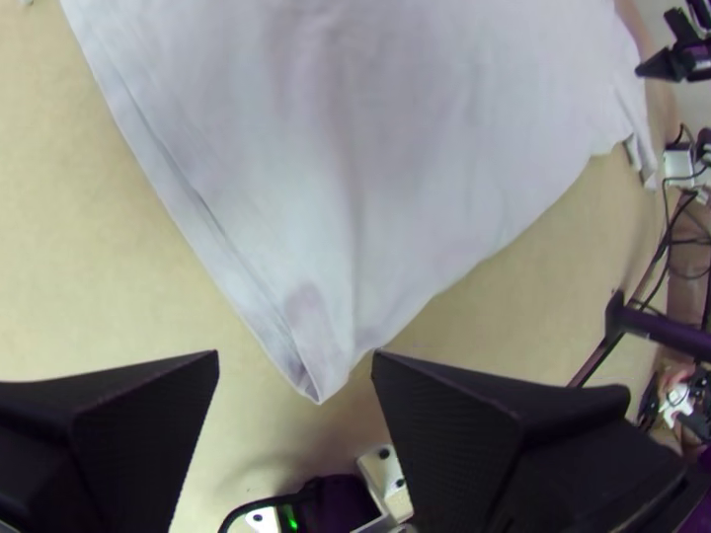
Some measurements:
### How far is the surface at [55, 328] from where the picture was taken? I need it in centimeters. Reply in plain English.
Along the camera's viewing axis, the surface at [55, 328] is 12.8 centimeters out.

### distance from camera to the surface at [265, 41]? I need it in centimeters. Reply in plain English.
The surface at [265, 41] appears at a camera distance of 15.0 centimeters.

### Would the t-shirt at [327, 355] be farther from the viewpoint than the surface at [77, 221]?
Yep

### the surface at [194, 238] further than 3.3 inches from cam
Yep

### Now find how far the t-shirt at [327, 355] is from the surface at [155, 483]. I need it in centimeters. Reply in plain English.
The direct distance between the surface at [155, 483] and the t-shirt at [327, 355] works out to 13.4 centimeters.

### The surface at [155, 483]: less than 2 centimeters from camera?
Nope

